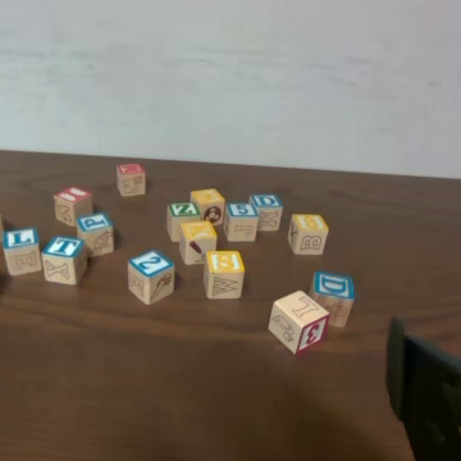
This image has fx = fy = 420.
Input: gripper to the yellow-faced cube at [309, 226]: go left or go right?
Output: right
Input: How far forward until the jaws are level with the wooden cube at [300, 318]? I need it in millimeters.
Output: 177 mm
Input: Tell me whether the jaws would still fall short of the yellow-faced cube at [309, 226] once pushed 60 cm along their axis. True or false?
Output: false
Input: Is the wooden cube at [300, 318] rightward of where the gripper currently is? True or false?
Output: true
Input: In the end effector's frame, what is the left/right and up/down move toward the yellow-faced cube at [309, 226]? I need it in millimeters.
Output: 129 mm right, 95 mm down
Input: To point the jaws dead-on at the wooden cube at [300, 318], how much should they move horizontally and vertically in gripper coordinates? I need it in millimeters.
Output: 90 mm right, 114 mm down
